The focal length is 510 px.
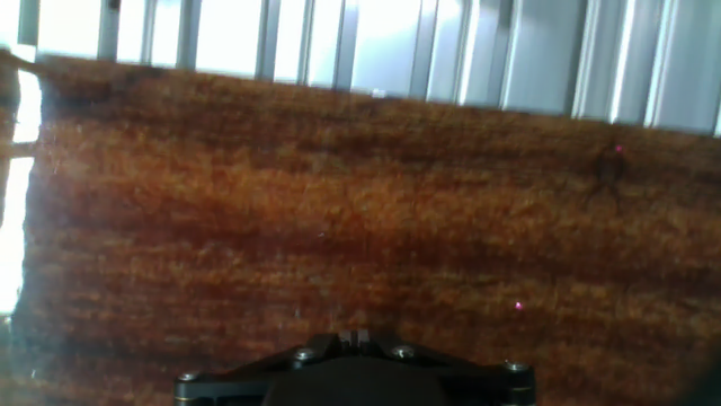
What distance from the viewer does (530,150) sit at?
26.7cm

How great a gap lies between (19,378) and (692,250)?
1.202 feet

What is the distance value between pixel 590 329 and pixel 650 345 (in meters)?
0.034

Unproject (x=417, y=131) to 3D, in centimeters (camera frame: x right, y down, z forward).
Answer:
(2.8, -3.5, 26.5)

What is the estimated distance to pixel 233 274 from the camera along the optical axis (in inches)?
10.62

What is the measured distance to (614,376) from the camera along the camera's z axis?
279 millimetres

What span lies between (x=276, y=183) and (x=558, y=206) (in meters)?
0.149

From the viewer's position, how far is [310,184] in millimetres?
266

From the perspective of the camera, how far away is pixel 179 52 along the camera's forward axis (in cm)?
26.0

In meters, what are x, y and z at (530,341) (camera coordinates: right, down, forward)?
(0.090, 0.077, 0.277)

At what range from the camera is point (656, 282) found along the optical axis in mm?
274

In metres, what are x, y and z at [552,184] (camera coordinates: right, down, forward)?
(0.099, -0.007, 0.269)

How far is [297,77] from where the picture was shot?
0.262 metres

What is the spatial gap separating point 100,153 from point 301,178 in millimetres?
103

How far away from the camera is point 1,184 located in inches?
10.33

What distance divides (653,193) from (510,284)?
8.9 centimetres

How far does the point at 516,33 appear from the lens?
0.263 m

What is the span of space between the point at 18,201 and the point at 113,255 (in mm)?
55
